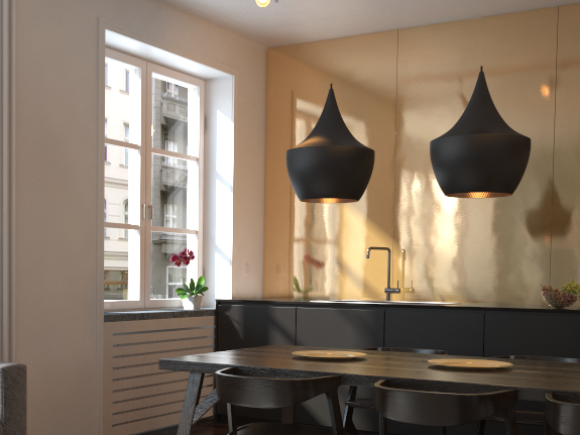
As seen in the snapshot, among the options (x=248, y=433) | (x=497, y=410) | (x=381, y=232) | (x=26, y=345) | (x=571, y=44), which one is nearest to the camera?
(x=497, y=410)

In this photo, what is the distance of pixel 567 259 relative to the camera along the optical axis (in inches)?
230

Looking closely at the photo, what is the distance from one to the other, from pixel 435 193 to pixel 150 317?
2148 mm

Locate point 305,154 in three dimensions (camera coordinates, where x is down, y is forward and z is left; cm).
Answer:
(-28, 407, -6)

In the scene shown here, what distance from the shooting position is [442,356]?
170 inches

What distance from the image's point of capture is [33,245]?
4.74 meters

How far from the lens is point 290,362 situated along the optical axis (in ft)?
12.7

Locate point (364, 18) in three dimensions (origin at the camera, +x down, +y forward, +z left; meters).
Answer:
(-1.32, 6.24, -0.49)

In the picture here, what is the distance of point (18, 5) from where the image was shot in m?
4.72

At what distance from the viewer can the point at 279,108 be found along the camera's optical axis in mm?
6920

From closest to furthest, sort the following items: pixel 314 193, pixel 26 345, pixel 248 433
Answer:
pixel 248 433
pixel 314 193
pixel 26 345

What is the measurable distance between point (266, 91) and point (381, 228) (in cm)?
143

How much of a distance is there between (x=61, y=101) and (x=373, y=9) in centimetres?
221

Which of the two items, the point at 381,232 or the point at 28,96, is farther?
the point at 381,232

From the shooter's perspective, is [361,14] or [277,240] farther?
[277,240]

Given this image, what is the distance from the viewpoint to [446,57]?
6324 mm

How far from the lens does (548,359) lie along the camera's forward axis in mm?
4549

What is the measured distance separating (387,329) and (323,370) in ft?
6.93

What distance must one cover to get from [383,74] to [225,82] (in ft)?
3.71

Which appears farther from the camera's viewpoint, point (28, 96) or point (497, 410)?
point (28, 96)

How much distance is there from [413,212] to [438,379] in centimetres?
310

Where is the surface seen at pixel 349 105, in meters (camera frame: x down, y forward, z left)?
(-0.80, 6.64, -0.42)

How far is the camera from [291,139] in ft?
22.5
